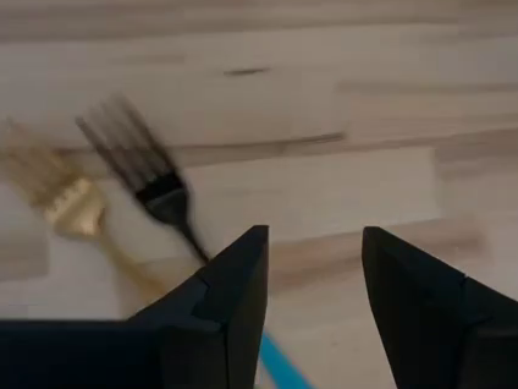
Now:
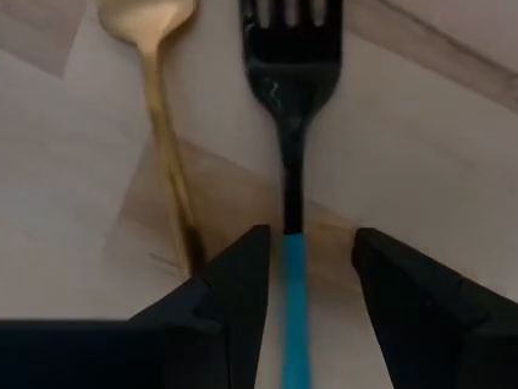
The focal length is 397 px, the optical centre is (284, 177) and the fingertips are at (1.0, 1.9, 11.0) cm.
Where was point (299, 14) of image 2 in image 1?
[154, 173]
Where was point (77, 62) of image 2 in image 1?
[55, 262]
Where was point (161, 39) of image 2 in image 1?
[97, 222]
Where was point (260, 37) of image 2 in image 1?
[141, 194]
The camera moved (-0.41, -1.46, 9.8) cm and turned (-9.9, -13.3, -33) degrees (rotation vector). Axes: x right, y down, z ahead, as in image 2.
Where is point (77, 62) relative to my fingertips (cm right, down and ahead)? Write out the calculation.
Match in image 1: (55, 262)
Lens distortion: small
Without the rotation = (55, 262) rotated by (9.9, 13.3, 33) degrees = (171, 91)
Disparity in x = 171 - 77 = 94 px
Pixels from centre = 171 - 284 = -113 px
Depth = (focal length × move right - pixels from centre × move ahead) / disparity = (397 × (-0.41) - (-113) × 9.8) / 94 = (-162.77 - (-1107.4)) / 94 = 944.63 / 94 = 10.0 cm
Right of the camera = (x - centre x) × depth / focal length = (77 - 284) × 10.0 / 397 = -5.2 cm
Down from the camera = (y - centre y) × depth / focal length = (62 - 177) × 10.0 / 397 = -2.9 cm
Offset = (right, down, depth) - fingertips = (-5.2, -2.9, 10.0) - (1.0, 1.9, 11.0) = (-6.2, -4.8, -1.0) cm
If I closed now, would that point be between the fingertips? no
